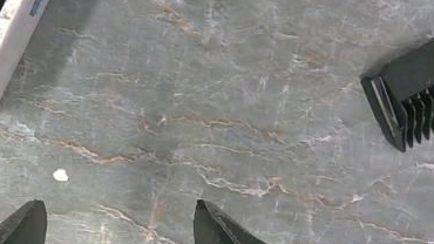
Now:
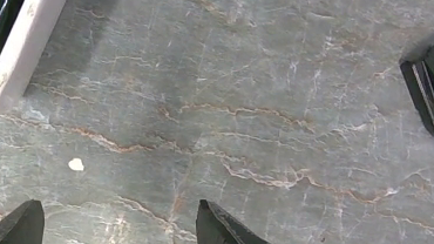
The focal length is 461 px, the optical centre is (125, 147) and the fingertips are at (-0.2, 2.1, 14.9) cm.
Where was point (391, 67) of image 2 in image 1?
[352, 82]
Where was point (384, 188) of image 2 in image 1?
[350, 195]
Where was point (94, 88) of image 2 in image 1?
[77, 103]
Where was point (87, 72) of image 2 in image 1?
[70, 87]
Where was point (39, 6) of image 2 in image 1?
[8, 29]
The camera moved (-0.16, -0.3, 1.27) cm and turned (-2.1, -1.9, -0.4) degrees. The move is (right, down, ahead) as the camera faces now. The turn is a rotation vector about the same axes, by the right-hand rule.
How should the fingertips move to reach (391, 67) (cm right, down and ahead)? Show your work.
Match in image 1: (352, 82)
Lens distortion: small
With the camera's turn undone = (352, 82) rotated by (2.1, 1.9, 0.4) degrees = (373, 65)
Parallax in x = 373 - 391 = -18 px
Pixels from centre = 373 - 125 = 248 px
Depth = (focal length * move right - pixels from centre * move ahead) / parallax = (461 * (-0.16) - 248 * 1.27) / (-18) = (-73.76 - 314.96) / (-18) = -388.72 / (-18) = 21.6 cm
Right of the camera = (x - centre x) * depth / focal length = (391 - 125) * 21.6 / 461 = 12.5 cm
Down from the camera = (y - centre y) * depth / focal length = (67 - 147) * 21.6 / 461 = -3.7 cm
Offset = (right, down, depth) - fingertips = (12.5, -3.7, 21.6) - (-0.2, 2.1, 14.9) = (12.7, -5.8, 6.7) cm
Is that point where the fingertips would close? no
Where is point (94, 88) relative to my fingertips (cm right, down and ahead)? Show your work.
Match in image 1: (77, 103)
Lens distortion: small
With the camera's turn undone = (77, 103) rotated by (2.1, 1.9, 0.4) degrees = (93, 86)
Parallax in y = 86 - 88 = -2 px, too small to triangulate
Depth ≈ 21.5 cm
Right of the camera = (x - centre x) * depth / focal length = (94 - 125) * 21.5 / 461 = -1.4 cm
Down from the camera = (y - centre y) * depth / focal length = (88 - 147) * 21.5 / 461 = -2.8 cm
Offset = (right, down, depth) - fingertips = (-1.4, -2.8, 21.5) - (-0.2, 2.1, 14.9) = (-1.2, -4.9, 6.6) cm
Is that point where the fingertips would close? no
